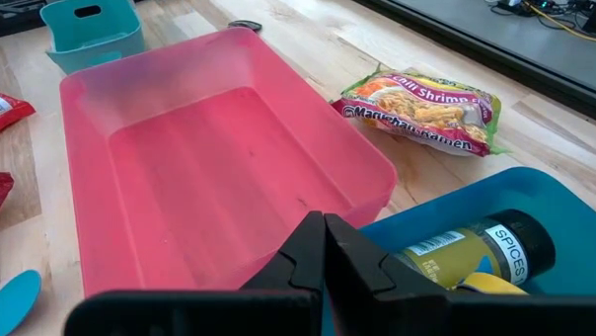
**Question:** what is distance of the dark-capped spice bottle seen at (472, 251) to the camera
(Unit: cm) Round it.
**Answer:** approximately 19 cm

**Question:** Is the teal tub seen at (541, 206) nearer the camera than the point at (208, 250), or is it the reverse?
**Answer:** the teal tub seen at (541, 206)

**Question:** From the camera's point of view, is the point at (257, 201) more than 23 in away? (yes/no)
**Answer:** no

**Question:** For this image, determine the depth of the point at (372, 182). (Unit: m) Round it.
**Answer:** approximately 0.23 m

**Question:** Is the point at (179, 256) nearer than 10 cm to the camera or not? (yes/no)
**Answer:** no

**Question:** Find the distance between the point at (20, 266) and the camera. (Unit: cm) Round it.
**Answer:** approximately 24 cm

